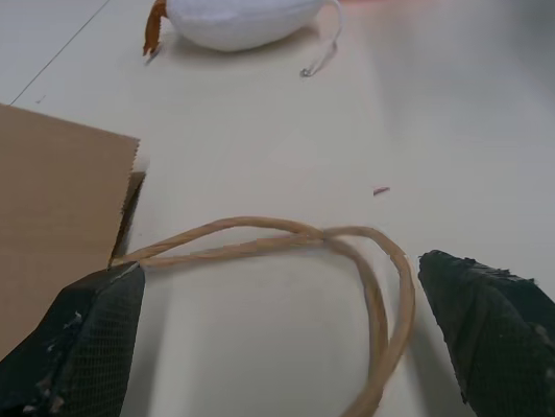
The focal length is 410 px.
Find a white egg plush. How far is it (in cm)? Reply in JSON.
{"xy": [225, 19], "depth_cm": 22.2}
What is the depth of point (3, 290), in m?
0.12
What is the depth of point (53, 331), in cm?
6.6
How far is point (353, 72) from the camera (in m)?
0.22
